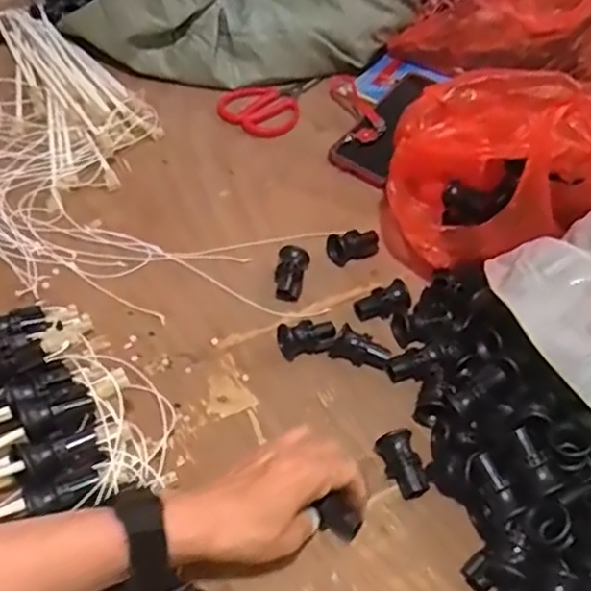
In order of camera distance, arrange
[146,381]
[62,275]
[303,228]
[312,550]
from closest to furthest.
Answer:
[312,550], [146,381], [62,275], [303,228]

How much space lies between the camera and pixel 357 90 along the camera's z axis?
2.603ft

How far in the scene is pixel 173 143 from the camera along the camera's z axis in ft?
2.408

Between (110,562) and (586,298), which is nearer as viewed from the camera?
(110,562)

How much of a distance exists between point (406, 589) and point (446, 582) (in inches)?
1.13

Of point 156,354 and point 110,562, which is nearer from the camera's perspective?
point 110,562

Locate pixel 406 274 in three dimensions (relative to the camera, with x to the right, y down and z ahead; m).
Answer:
(0.107, -0.020, 0.642)

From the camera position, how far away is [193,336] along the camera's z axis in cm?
56.7

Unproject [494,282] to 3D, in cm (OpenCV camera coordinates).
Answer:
(17.1, -1.2, 56.7)

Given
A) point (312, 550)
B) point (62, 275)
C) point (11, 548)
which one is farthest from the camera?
point (62, 275)

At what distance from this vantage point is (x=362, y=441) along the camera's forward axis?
1.669 ft

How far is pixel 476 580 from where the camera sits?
0.433 metres

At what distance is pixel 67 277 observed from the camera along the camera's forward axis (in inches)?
23.79

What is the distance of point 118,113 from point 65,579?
0.513 m

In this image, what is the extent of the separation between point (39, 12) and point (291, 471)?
2.374 feet

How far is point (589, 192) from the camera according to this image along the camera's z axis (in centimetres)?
57.2

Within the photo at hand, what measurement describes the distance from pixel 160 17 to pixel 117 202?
24.3 cm

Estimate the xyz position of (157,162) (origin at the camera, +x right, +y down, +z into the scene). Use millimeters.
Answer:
(-145, -139, 711)

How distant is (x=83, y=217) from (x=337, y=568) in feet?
1.327

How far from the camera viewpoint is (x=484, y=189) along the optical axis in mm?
673

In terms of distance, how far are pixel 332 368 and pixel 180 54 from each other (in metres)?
0.459

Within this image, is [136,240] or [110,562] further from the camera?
[136,240]

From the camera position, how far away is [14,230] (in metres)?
0.636
